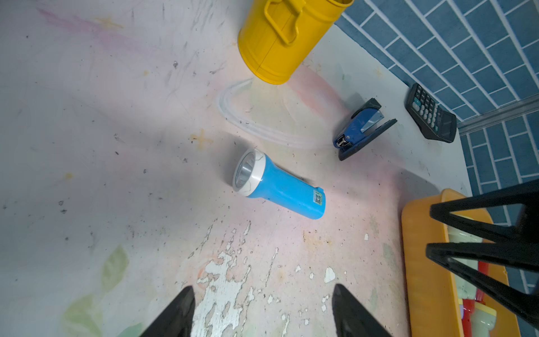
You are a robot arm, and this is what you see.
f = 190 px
Operator: find the forward offset of the blue-and-black stapler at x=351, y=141 from the fingertips along the tool axis
I need it in centimetres. Reply in plain English.
Robot: 22.6 cm more.
Operator: Along the gripper's pointing direction, how far is the fingertip plane from the yellow tray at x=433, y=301 in centimetres? Reply in plain English.
Robot: About 11.1 cm along the axis.
Operator: Could you work out how far sideways the hand has to go to line up with the yellow tray in centimetres? Reply in plain English.
Robot: 25.4 cm right or so.
Operator: In the image from the wrist camera, what shift lines the gripper up on the blue-and-black stapler in centimetres? Reply in plain English.
Robot: 13.7 cm right and 0.5 cm up in the tool frame.
